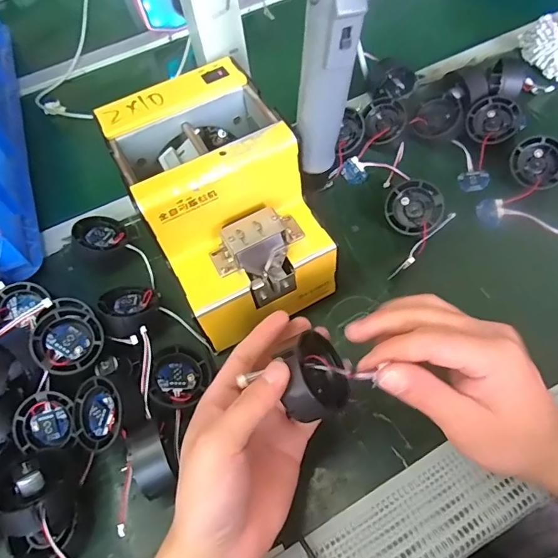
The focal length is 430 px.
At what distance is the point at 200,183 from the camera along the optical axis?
297 millimetres

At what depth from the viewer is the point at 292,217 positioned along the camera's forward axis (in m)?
0.348

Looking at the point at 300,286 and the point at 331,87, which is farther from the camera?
the point at 300,286

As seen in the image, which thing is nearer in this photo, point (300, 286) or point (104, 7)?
point (300, 286)

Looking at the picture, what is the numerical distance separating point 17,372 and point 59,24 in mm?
858

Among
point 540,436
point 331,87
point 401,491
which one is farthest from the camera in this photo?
point 401,491

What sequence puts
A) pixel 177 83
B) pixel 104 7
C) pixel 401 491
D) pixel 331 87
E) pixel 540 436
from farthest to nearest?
1. pixel 104 7
2. pixel 177 83
3. pixel 401 491
4. pixel 331 87
5. pixel 540 436

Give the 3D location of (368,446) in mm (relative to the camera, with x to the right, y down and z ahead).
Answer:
(68, 128, 327)

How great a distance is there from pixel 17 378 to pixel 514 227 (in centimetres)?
46.7

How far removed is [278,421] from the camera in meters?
0.288

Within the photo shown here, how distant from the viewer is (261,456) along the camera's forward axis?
0.274 meters

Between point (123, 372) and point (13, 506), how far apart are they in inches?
4.46

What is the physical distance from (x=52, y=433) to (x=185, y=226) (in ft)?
0.630

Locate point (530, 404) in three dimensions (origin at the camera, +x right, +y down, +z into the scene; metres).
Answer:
(0.141, 0.070, 0.240)

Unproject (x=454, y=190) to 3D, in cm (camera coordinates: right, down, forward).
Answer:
(18.3, -9.2, 44.8)

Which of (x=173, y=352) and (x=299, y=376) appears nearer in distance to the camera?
(x=299, y=376)

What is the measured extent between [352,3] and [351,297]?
23.8cm

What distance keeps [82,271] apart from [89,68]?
15.73 inches

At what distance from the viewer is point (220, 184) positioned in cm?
30.5

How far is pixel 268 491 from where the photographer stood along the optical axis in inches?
10.41

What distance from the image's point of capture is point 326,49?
0.246 meters

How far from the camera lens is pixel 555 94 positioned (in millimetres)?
511

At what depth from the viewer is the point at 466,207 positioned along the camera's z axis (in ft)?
1.430
